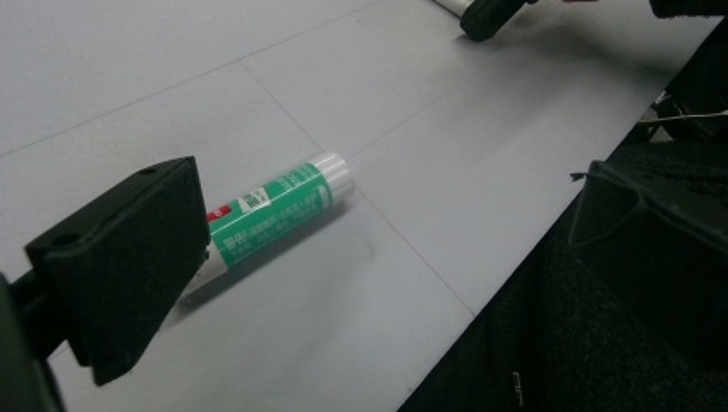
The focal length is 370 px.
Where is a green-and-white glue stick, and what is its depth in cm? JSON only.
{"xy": [253, 220], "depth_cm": 15.8}
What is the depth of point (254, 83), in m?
0.219
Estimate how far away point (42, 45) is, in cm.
19.6
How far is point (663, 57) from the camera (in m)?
0.351
